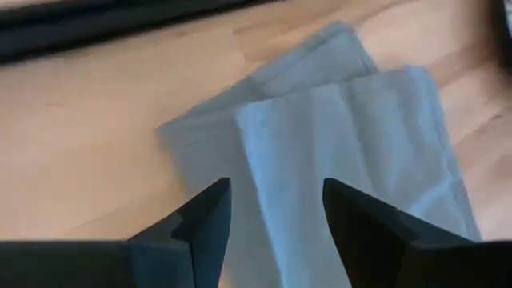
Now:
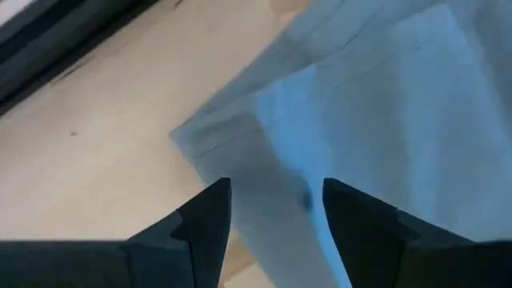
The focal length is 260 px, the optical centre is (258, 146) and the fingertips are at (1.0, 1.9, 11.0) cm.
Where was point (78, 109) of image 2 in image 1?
[70, 86]
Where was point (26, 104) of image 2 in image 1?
[16, 68]
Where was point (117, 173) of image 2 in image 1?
[96, 149]
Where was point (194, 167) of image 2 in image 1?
[172, 154]
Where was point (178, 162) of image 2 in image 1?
[157, 148]
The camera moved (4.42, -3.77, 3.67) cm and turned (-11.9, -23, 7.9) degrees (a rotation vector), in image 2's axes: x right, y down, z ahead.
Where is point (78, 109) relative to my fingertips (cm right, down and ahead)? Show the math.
Match in image 1: (70, 86)
Lens distortion: small
With the camera's turn undone = (70, 86) rotated by (11.9, 23, -7.9) degrees = (184, 59)
Shift in x = 184 - 78 = 106 px
Pixels from centre = 184 - 258 = -74 px
Depth = (focal length * move right - pixels from centre * move ahead) / shift = (260 * 4.42 - (-74) * 3.67) / 106 = (1149.2 - (-271.58)) / 106 = 1420.78 / 106 = 13.4 cm
Right of the camera ~ -9.4 cm
Down from the camera ~ -2.0 cm
From the fingertips = (right, down, depth) - fingertips = (-9.4, -2.0, 13.4) - (1.0, 1.9, 11.0) = (-10.4, -3.9, 2.4) cm
Between the fingers? no
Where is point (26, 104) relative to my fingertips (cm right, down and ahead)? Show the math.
Match in image 1: (16, 68)
Lens distortion: small
With the camera's turn undone = (16, 68) rotated by (11.9, 23, -7.9) degrees = (146, 54)
Shift in x = 146 - 26 = 120 px
Pixels from centre = 146 - 258 = -112 px
Depth = (focal length * move right - pixels from centre * move ahead) / shift = (260 * 4.42 - (-112) * 3.67) / 120 = (1149.2 - (-411.04)) / 120 = 1560.24 / 120 = 13.0 cm
Right of the camera ~ -11.8 cm
Down from the camera ~ -2.2 cm
From the fingertips = (right, down, depth) - fingertips = (-11.8, -2.2, 13.0) - (1.0, 1.9, 11.0) = (-12.8, -4.1, 2.0) cm
Between the fingers? no
